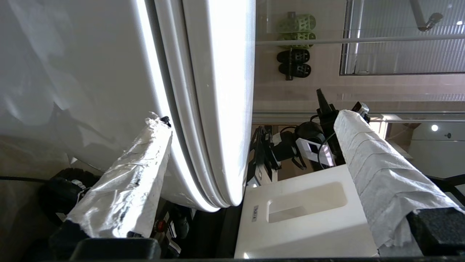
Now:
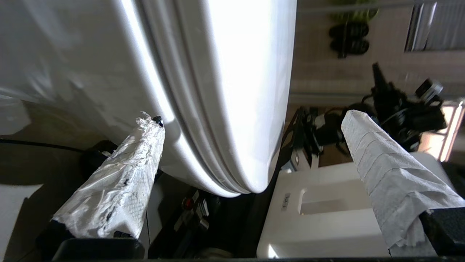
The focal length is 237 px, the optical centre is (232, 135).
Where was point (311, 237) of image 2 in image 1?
[280, 242]
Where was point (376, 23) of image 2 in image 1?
[315, 51]
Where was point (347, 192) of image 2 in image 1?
[306, 200]
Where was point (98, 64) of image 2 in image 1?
[116, 107]
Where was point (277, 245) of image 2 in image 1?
[252, 253]
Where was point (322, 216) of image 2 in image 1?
[287, 222]
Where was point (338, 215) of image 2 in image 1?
[300, 220]
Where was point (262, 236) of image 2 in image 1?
[237, 246]
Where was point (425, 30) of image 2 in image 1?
[353, 57]
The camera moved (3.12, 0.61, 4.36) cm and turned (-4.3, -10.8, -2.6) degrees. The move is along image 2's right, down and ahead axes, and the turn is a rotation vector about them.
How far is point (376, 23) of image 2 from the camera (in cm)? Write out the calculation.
In image 1: (315, 51)
Lens distortion: small
With the camera's turn undone = (315, 51) rotated by (4.3, 10.8, 2.6) degrees = (378, 27)
Disparity in y = 27 - 23 = 4 px, too small to triangulate
Depth: about 142.8 cm
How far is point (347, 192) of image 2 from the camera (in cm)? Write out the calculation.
In image 1: (306, 200)
Lens distortion: small
With the camera's turn undone = (306, 200) rotated by (4.3, 10.8, 2.6) degrees = (354, 190)
Disparity in x = 354 - 347 = 7 px, too small to triangulate
Depth: about 38.4 cm
